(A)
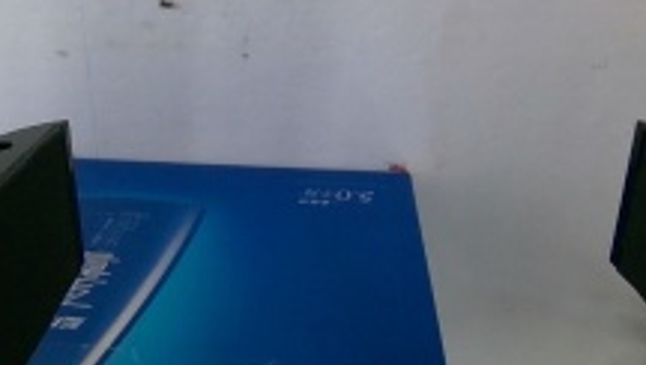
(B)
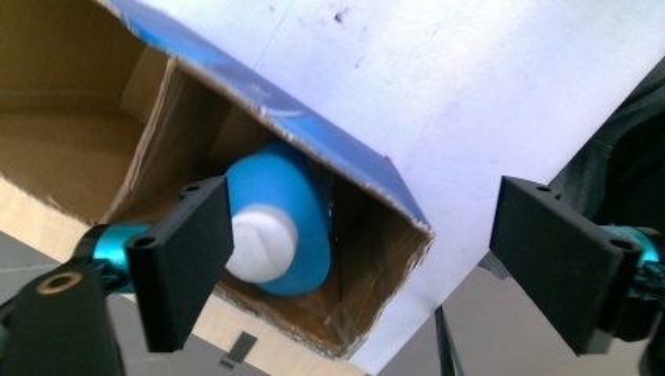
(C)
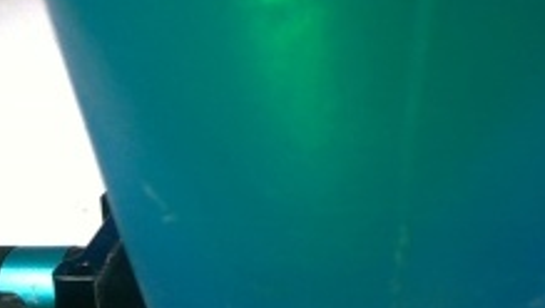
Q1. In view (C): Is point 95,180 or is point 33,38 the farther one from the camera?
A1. point 33,38

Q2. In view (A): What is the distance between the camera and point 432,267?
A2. about 34.9 cm

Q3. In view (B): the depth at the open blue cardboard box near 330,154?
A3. about 17.5 cm

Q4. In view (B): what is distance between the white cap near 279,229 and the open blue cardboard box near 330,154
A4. about 4.6 cm

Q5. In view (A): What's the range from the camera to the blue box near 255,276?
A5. about 23.8 cm

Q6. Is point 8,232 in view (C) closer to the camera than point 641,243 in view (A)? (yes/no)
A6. no

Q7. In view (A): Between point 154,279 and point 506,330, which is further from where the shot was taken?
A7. point 506,330

